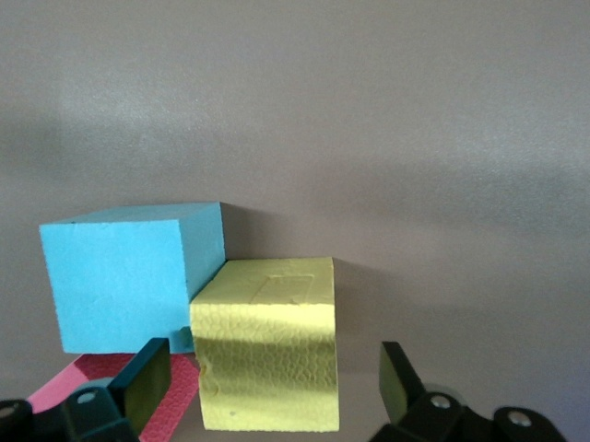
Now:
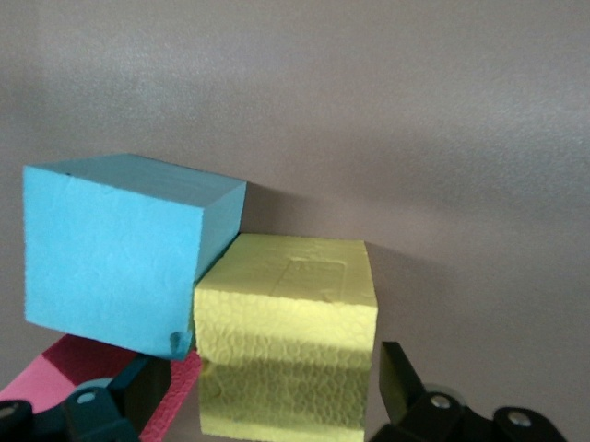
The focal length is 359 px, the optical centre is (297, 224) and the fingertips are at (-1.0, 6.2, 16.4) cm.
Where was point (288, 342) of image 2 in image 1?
[268, 341]
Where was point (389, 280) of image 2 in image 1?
[353, 289]
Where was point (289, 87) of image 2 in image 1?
[263, 138]
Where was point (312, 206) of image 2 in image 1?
[287, 233]
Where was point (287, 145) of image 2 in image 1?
[264, 185]
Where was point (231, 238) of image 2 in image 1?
[219, 262]
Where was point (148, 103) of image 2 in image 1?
[149, 154]
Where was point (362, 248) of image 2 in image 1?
[329, 262]
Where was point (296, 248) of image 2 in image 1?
[274, 267]
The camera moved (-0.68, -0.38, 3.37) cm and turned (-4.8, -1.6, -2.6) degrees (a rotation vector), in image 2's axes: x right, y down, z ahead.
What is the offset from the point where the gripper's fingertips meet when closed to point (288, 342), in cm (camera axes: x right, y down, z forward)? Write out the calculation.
Same point in image 1: (268, 341)
Lens distortion: small
With the camera's turn undone = (268, 341) rotated by (4.8, 1.6, 2.6) degrees = (274, 307)
Parallax in y = 307 − 342 = -35 px
Pixels from centre = 307 − 224 = 83 px
Depth = (focal length × move down − pixels from centre × move ahead) / parallax = (359 × (-0.38) − 83 × 3.37) / (-35) = (-136.42 − 279.71) / (-35) = -416.13 / (-35) = 11.9 cm
Right of the camera = (x − centre x) × depth / focal length = (288 − 297) × 11.9 / 359 = -0.3 cm
Down from the camera = (y − centre y) × depth / focal length = (342 − 224) × 11.9 / 359 = 3.9 cm
Offset = (right, down, depth) − fingertips = (-0.3, 3.9, 11.9) − (-1.0, 6.2, 16.4) = (0.7, -2.3, -4.5) cm
If I closed now, would that point be between the fingertips? no
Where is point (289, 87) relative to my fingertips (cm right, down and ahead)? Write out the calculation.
Same point in image 1: (263, 138)
Lens distortion: small, but the shift is too small to rely on once the turn is undone
Depth by eye ≈ 15.3 cm
Right of the camera = (x − centre x) × depth / focal length = (289 − 297) × 15.3 / 359 = -0.3 cm
Down from the camera = (y − centre y) × depth / focal length = (87 − 224) × 15.3 / 359 = -5.8 cm
Offset = (right, down, depth) − fingertips = (-0.3, -5.8, 15.3) − (-1.0, 6.2, 16.4) = (0.7, -12.0, -1.1) cm
If I closed now, would that point be between the fingertips? no
